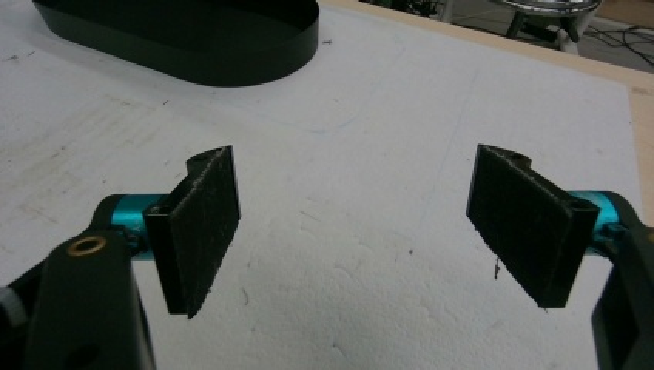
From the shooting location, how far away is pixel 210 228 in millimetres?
92

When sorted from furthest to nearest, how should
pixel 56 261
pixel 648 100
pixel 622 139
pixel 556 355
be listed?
pixel 648 100, pixel 622 139, pixel 556 355, pixel 56 261

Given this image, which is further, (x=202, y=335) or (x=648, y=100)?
(x=648, y=100)

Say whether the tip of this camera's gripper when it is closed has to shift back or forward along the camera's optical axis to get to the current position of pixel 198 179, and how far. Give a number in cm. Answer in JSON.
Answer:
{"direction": "back", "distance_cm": 2.5}

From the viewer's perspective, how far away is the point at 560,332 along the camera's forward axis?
0.509 ft

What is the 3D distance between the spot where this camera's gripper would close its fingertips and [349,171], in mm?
105

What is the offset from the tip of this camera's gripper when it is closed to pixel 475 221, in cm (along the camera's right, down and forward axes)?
(4.3, 0.6, 0.3)

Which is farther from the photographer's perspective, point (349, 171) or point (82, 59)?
point (82, 59)

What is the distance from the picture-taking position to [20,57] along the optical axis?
11.54 inches

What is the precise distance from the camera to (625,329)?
0.063 m

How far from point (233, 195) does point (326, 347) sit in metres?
0.082

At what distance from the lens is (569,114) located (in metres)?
0.263

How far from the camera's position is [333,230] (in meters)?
0.187

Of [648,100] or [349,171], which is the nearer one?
[349,171]

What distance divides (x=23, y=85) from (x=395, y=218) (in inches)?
12.16

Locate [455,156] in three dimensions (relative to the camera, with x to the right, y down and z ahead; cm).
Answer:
(8.8, -1.9, 22.9)

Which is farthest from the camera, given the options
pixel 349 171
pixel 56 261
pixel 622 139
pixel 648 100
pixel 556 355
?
pixel 648 100

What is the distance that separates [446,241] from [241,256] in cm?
11.1

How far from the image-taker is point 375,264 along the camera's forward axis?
0.175 m

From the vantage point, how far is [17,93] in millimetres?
261

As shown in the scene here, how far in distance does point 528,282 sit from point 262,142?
0.183 m

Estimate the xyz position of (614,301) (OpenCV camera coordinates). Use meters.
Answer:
(0.059, 0.024, 0.068)

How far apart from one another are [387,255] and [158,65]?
0.243m

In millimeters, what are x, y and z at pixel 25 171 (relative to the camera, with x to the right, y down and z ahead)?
(-189, -8, 209)

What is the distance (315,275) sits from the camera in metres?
0.170

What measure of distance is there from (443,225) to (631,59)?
1.982m

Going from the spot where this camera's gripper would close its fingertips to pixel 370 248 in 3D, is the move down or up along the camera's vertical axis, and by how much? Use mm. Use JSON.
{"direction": "down", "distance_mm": 28}
